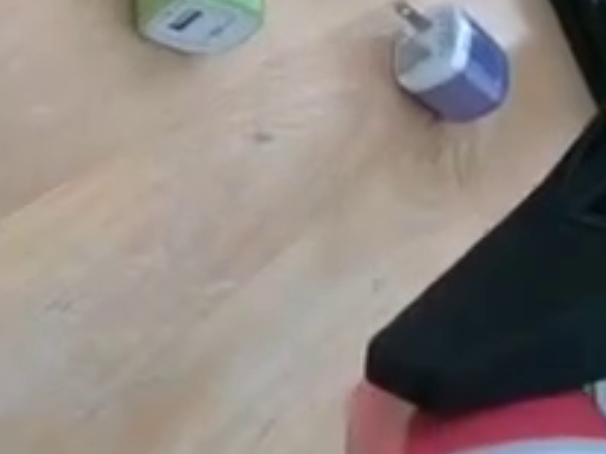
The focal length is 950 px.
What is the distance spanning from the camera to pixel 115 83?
0.258m

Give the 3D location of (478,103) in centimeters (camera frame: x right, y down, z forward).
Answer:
(6.6, -4.5, 35.6)

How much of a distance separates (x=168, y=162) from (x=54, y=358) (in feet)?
0.222

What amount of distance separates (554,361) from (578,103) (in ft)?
1.331

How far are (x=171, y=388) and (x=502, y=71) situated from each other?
0.189 metres

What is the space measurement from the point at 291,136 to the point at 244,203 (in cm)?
3.6

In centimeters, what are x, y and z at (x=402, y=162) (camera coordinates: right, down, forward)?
(3.7, -2.3, 34.5)

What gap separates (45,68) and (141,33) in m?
0.033

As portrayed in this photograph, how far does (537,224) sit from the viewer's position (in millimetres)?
113

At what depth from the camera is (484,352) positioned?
92 mm

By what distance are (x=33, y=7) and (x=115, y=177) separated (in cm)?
4.5

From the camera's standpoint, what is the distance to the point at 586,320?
95 mm

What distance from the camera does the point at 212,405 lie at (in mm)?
246

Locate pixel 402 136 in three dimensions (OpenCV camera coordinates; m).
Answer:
(0.037, -0.032, 0.350)

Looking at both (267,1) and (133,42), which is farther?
(267,1)

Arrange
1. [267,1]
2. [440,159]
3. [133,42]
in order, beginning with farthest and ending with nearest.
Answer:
[440,159], [267,1], [133,42]

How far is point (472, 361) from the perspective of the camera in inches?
3.60

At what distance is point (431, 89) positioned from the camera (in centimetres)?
35.0

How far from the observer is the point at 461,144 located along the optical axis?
37.8 centimetres

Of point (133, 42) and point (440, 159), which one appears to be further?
point (440, 159)

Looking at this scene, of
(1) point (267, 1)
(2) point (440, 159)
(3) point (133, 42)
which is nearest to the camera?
(3) point (133, 42)

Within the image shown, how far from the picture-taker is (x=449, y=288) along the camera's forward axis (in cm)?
10.4
